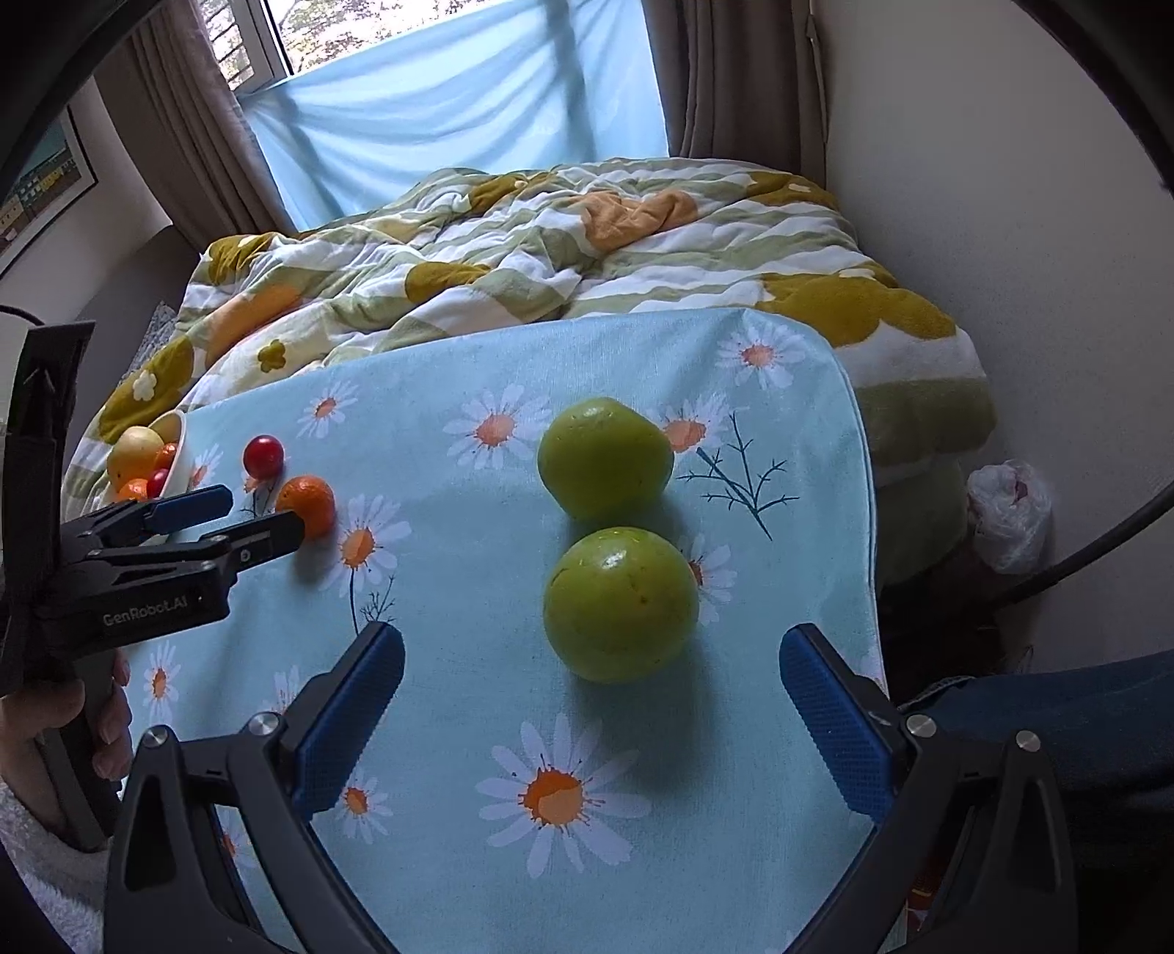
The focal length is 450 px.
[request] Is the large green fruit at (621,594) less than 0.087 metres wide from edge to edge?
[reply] yes
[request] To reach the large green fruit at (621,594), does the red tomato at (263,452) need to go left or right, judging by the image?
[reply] right
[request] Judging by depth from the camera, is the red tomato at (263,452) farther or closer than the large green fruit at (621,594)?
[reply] farther
